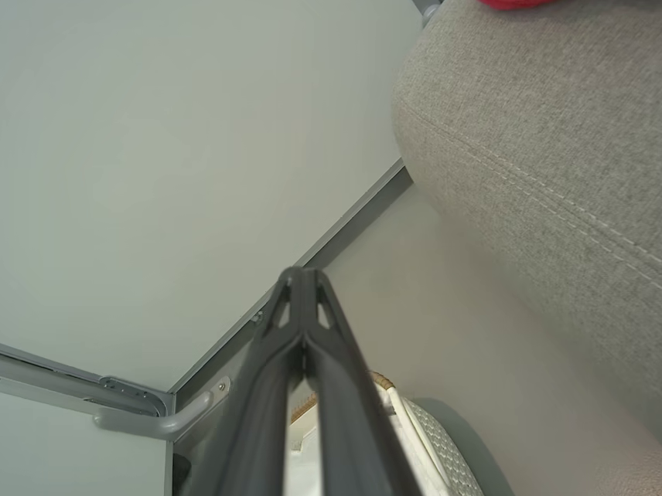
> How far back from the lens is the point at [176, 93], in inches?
Its depth is about 21 in.
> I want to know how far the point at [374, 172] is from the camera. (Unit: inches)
Its depth is about 28 in.
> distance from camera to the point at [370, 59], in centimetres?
Looks like 60 cm.
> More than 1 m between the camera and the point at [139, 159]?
Nope
